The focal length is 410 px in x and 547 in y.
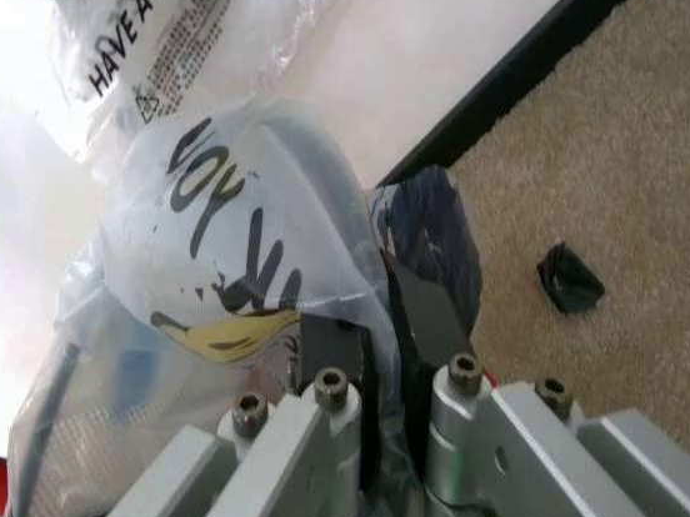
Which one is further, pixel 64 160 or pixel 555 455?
pixel 64 160

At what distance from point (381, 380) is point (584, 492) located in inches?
2.05

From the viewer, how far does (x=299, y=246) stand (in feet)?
0.36

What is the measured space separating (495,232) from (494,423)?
38.6 cm

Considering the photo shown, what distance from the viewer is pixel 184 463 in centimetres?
6.9

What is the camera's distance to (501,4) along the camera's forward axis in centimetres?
41.2

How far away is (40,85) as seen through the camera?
13.20 inches

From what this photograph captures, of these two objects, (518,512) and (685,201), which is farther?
(685,201)

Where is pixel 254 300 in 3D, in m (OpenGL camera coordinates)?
(-0.025, -0.008, -0.108)

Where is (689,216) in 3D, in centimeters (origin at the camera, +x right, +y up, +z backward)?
(27.2, 2.4, -33.5)

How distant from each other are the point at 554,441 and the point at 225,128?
0.11m

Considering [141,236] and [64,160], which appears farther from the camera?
[64,160]

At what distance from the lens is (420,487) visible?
10.1 centimetres

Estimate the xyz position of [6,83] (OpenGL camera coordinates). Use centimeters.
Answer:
(-31.4, 12.3, -35.9)

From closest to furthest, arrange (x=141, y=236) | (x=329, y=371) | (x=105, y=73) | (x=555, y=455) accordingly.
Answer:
(x=555, y=455) → (x=329, y=371) → (x=141, y=236) → (x=105, y=73)

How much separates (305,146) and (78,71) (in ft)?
1.02

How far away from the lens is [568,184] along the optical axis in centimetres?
40.8

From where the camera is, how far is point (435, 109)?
46.7cm

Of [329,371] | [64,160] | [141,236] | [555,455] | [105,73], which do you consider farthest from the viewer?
[64,160]

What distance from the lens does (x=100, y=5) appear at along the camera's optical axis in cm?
30.7

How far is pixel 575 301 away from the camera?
366mm

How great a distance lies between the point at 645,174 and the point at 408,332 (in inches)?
14.27

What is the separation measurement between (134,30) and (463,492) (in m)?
0.35
